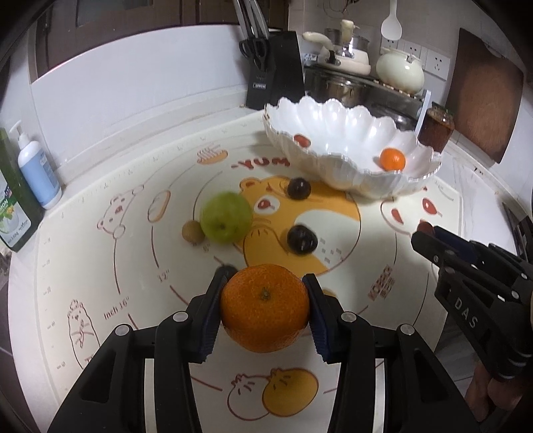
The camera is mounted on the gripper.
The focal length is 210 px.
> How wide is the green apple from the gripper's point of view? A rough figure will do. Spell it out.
five centimetres
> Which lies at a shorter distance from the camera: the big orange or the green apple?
the big orange
